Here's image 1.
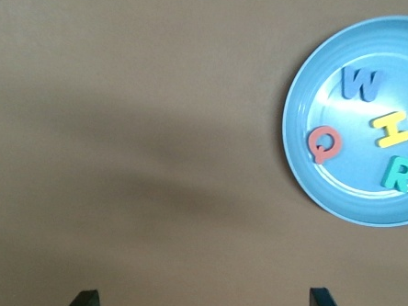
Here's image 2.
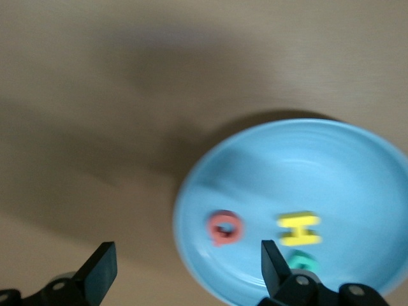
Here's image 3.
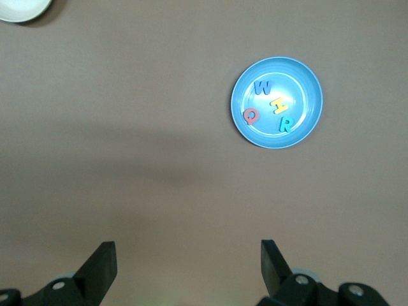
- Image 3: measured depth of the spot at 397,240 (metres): 0.603
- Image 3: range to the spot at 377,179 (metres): 0.577
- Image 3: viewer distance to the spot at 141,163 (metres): 0.599
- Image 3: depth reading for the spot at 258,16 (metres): 0.528
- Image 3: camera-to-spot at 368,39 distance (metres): 0.524
